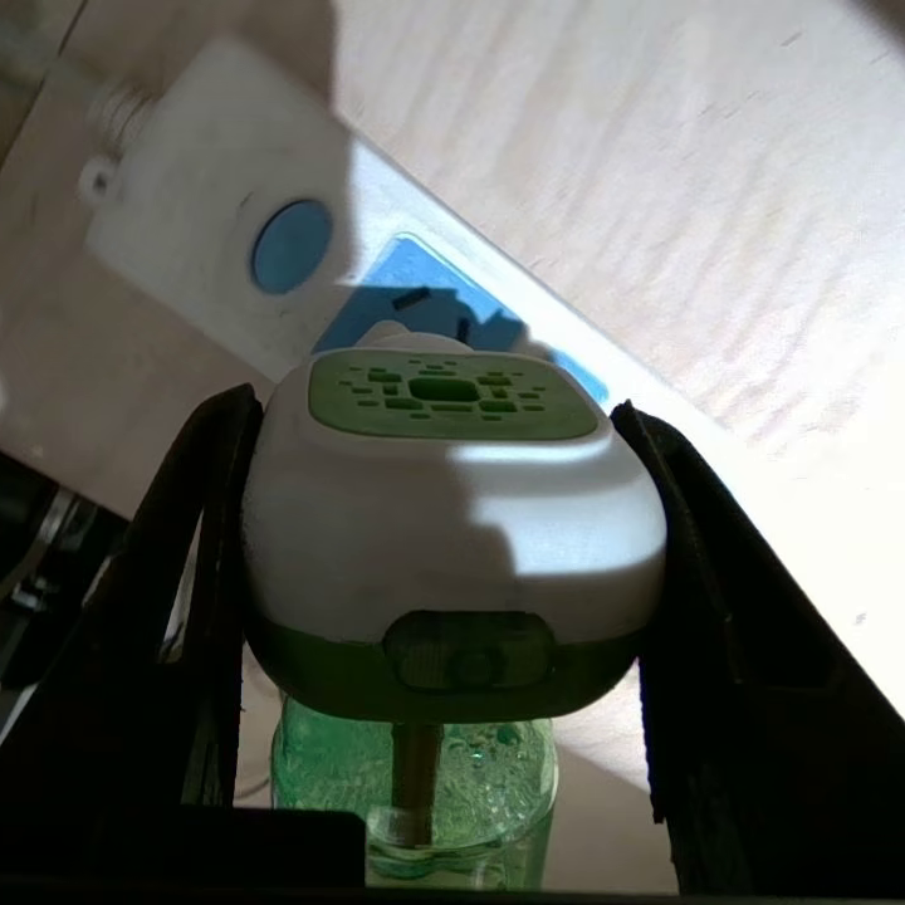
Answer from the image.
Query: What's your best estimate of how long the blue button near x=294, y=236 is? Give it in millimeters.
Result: Looks like 25 mm.
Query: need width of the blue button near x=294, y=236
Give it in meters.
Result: The blue button near x=294, y=236: about 0.016 m.
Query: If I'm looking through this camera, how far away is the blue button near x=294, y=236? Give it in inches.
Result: Estimated at 7.8 in.
